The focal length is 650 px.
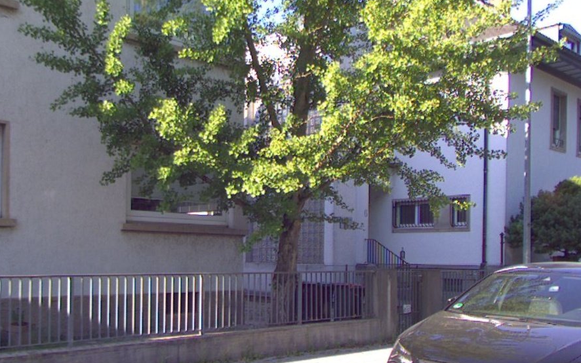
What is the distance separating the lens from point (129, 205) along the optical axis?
43.0ft

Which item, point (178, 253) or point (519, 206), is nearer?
point (178, 253)

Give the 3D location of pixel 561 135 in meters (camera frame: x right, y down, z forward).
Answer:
(9.39, -1.44, 24.92)

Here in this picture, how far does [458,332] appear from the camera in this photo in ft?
18.2

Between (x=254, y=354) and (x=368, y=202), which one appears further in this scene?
(x=368, y=202)

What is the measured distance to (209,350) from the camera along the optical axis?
7.94 metres

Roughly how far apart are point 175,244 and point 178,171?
3120mm

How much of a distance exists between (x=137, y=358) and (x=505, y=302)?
153 inches

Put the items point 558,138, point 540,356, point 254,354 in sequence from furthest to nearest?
1. point 558,138
2. point 254,354
3. point 540,356

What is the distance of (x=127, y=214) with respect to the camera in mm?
10797

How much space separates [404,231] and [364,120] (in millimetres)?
13150

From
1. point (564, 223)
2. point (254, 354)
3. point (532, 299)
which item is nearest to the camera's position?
point (532, 299)

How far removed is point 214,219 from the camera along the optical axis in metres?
12.2

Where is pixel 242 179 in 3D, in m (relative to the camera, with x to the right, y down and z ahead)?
(-0.65, -0.02, 8.61)

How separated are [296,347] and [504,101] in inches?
585

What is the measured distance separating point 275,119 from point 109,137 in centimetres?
262

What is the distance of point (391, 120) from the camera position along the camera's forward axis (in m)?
11.2

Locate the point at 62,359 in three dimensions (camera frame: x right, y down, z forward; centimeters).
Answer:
(-237, 177, 640)

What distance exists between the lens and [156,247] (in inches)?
436

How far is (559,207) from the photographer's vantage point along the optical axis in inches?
786

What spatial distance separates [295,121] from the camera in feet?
32.7

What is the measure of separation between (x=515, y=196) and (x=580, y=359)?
17244 millimetres

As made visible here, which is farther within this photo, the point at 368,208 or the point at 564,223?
the point at 368,208
